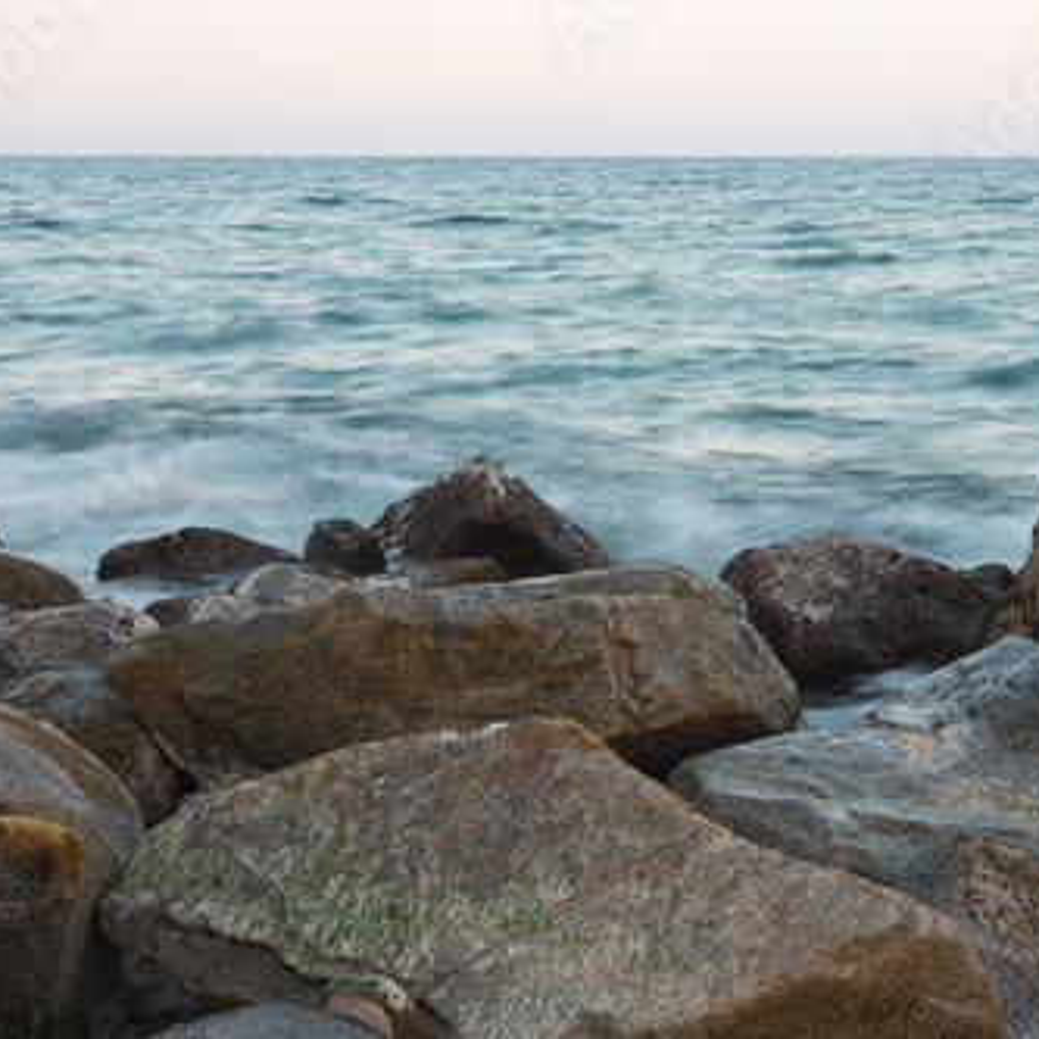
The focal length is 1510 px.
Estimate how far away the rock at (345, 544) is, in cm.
710.5
